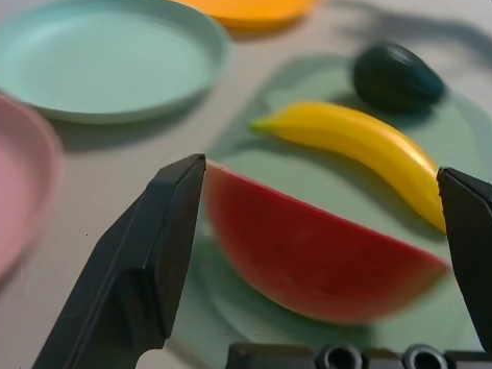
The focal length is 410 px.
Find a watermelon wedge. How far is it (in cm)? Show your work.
Position in the image: (319, 264)
Edges: (209, 219), (409, 302)
Size in pixels = √((409 - 209)² + (302 - 219)²) = 217 px
True size ≈ 10.3 cm
Distance from the camera = focal length × true size / size in pixels = 410 × 10.3 / 217 = 19.5 cm
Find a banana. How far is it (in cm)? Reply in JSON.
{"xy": [342, 130], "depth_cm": 30.4}
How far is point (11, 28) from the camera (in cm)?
35.8
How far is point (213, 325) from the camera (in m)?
0.223
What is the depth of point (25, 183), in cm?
26.7
